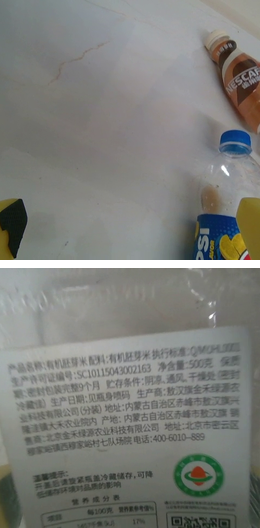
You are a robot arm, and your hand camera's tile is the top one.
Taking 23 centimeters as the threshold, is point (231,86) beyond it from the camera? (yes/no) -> Yes
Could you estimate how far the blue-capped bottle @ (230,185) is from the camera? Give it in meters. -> Around 0.208 meters.
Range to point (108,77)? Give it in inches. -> I'd estimate 9.5 inches.
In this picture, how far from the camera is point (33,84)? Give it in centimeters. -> I'd estimate 20.3 centimeters.
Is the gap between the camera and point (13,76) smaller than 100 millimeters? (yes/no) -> No
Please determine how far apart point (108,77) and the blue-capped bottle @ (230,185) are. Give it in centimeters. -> Roughly 17.1 centimeters.
